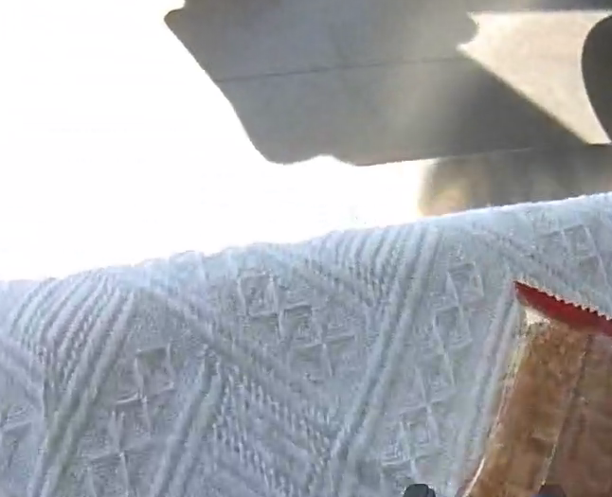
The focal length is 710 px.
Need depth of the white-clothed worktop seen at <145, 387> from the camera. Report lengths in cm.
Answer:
20.6 cm.
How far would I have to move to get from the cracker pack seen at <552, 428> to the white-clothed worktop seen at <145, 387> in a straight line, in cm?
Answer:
11.8 cm.
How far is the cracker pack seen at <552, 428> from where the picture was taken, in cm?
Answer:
17.7 cm.
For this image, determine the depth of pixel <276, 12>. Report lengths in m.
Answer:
1.100 m.
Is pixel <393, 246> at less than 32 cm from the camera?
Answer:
Yes.
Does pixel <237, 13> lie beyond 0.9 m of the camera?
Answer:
Yes.
